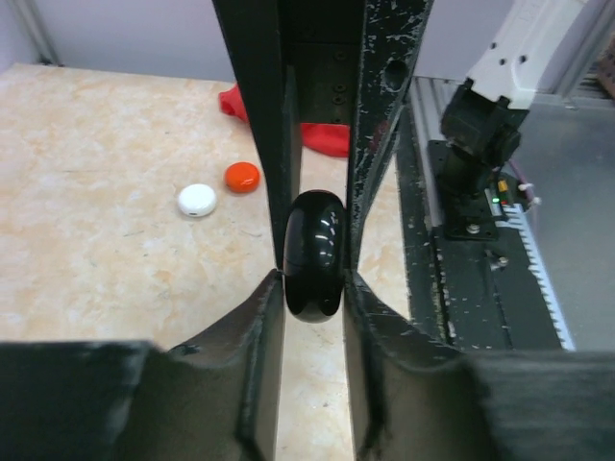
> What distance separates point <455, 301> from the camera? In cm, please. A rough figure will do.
about 42 centimeters
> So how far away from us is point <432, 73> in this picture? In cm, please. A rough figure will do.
about 73 centimeters
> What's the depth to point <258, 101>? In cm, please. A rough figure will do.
about 13 centimeters
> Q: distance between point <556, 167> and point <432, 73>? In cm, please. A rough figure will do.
about 30 centimeters
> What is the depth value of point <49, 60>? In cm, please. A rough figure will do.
about 75 centimeters
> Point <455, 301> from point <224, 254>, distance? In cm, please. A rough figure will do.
about 27 centimeters
